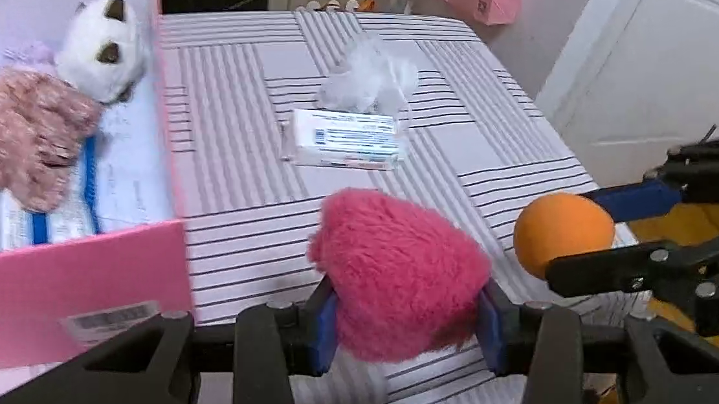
As a shutter curtain closes across the frame starting from the right, which is hidden last, the white plush cat or the white fluffy tuft?
(A) the white fluffy tuft
(B) the white plush cat
Answer: B
Pulling the open pink box at (36, 284) to centre it in the picture: is the leading edge its left or right side?
(A) right
(B) left
Answer: A
To grab the white plush cat from the side while staying clear of the white fluffy tuft, approach from its right or left side, camera's view?
(A) left
(B) right
Answer: A
Were both items moved onto the same ray from the camera without changing their distances, which would be the occluder, the white fluffy tuft or the fluffy pink pom-pom?
(A) the fluffy pink pom-pom
(B) the white fluffy tuft
Answer: A
Does the fluffy pink pom-pom fail to be farther from the lens than the white fluffy tuft?
(A) no
(B) yes
Answer: B
With x growing to the right, is centre_x minus the open pink box at (36, 284)'s x greater than zero?
(A) no
(B) yes
Answer: B
